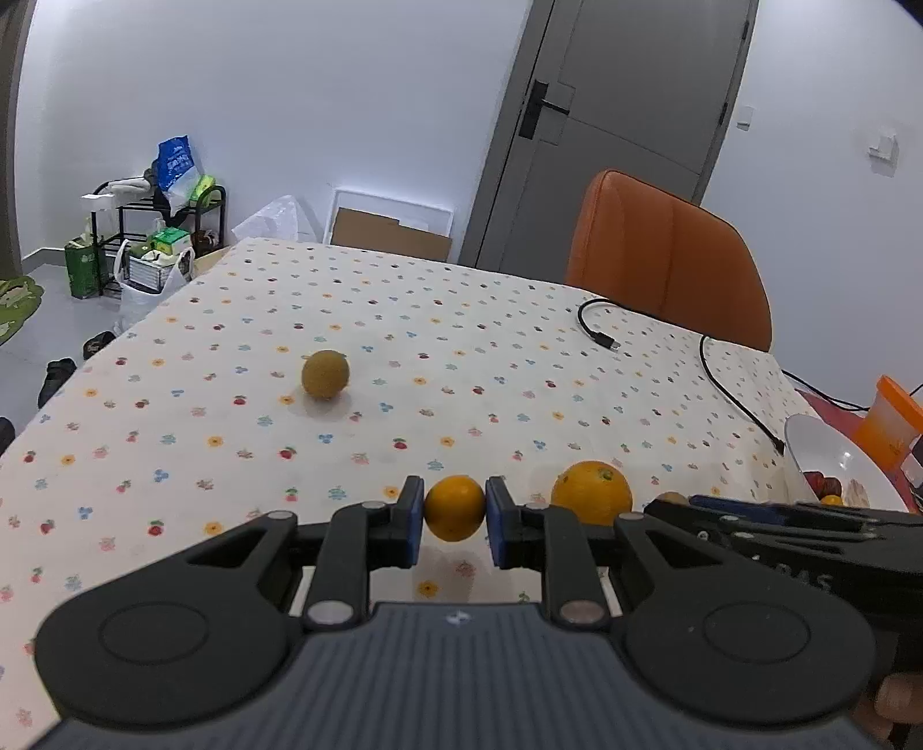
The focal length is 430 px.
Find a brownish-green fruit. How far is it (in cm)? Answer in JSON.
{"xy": [325, 373], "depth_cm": 21.8}
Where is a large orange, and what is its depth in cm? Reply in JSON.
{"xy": [594, 490], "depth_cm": 17.8}
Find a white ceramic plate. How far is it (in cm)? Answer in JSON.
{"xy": [815, 446], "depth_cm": 28.8}
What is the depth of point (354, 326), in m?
0.30
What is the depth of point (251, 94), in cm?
122.5
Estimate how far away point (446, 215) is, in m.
1.52
